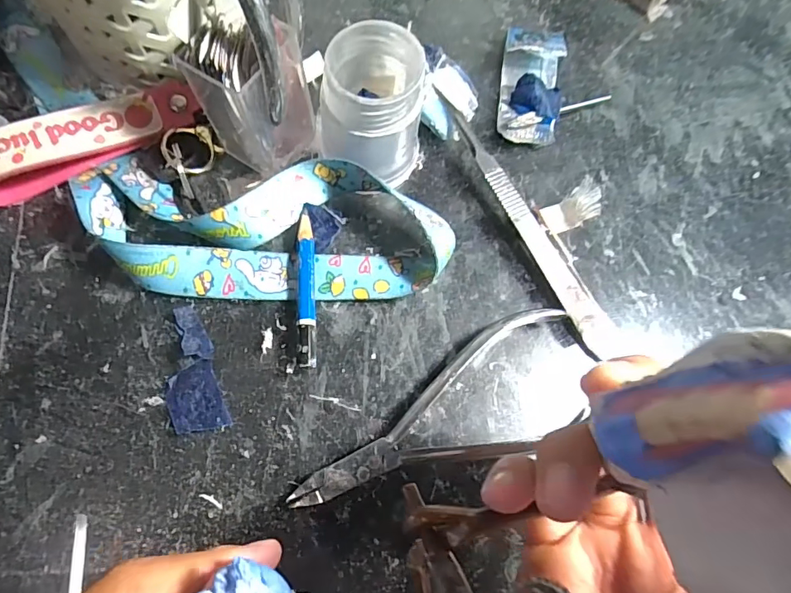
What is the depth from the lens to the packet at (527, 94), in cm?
22.6
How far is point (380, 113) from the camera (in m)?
0.180
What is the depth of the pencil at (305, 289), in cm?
20.3
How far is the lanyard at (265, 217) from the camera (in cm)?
20.4
